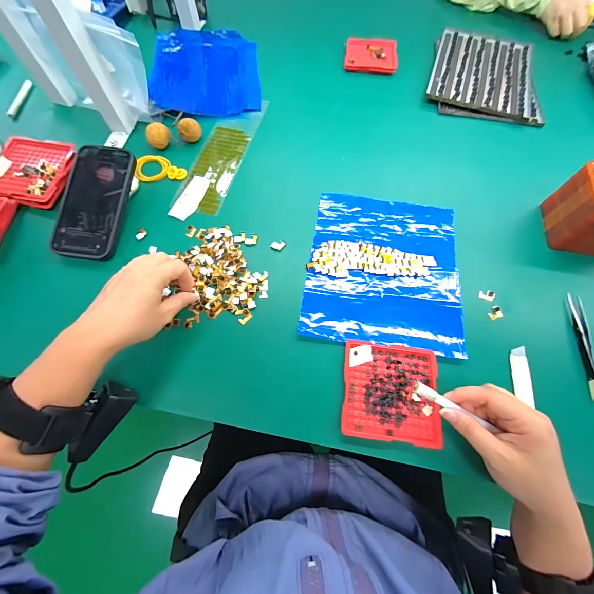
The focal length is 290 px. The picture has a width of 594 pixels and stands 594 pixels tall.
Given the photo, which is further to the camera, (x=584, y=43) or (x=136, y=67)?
(x=584, y=43)

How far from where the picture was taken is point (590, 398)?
32.0cm

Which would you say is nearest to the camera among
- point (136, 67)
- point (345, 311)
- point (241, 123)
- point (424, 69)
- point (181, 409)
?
point (181, 409)

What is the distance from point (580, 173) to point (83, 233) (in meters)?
0.645

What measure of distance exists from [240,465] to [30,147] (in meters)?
0.545

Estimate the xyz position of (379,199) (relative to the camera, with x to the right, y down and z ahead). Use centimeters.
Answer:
(12.4, -14.6, 43.7)

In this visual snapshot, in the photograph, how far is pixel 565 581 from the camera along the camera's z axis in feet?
0.776

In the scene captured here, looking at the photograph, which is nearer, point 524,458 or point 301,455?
point 524,458

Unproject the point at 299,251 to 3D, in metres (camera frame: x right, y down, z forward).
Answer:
(0.004, -0.062, 0.397)

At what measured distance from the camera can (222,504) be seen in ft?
1.066

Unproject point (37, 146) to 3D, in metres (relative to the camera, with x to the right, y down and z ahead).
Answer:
(-0.384, -0.223, 0.433)

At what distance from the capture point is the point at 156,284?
28.4 centimetres

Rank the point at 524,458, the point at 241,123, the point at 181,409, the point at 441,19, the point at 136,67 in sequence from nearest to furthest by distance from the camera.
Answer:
1. the point at 524,458
2. the point at 181,409
3. the point at 136,67
4. the point at 241,123
5. the point at 441,19

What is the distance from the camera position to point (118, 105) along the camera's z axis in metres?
0.448

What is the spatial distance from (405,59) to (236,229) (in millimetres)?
514

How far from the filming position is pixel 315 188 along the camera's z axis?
0.449 m

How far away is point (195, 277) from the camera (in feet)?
1.208

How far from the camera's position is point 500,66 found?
0.570 meters

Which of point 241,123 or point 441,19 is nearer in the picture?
point 241,123

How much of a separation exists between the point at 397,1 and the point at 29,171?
0.920m

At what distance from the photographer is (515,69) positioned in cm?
56.6

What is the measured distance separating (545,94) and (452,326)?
0.577 meters

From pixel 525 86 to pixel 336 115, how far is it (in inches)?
14.15
